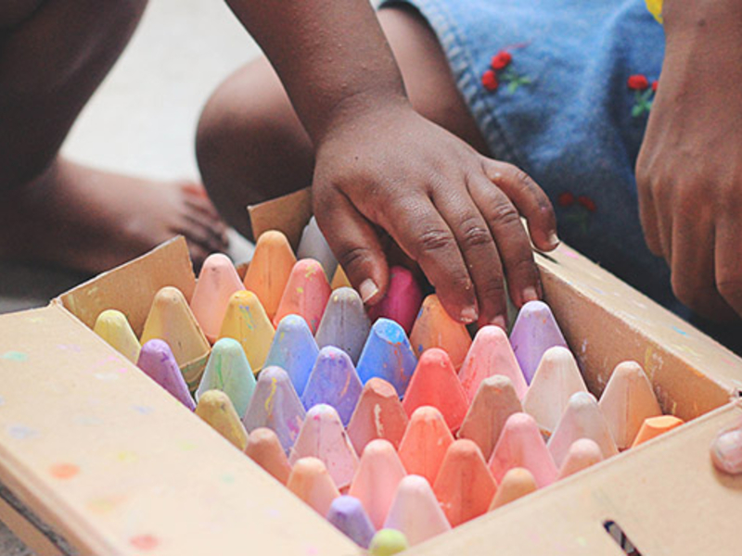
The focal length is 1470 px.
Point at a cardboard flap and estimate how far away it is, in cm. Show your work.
Position in the image: (134, 284)
Endpoints: (69, 310), (189, 260)
Size in the image = √((189 − 69)² + (310 − 260)²) = 130 px
Physical size ≈ 5.7 cm
Distance from the camera = focal length × physical size / size in the image = 1470 × 5.7 / 130 = 64.5 cm
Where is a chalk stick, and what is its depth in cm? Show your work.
Position in the image: (270, 270)
Endpoints: (268, 317), (275, 230)
Size in the image = √((275 − 268)² + (317 − 230)²) = 87 px
Physical size ≈ 3.9 cm
Distance from the camera = focal length × physical size / size in the image = 1470 × 3.9 / 87 = 65.9 cm
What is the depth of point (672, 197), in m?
0.65
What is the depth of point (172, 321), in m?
0.61
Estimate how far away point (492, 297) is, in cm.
62.5
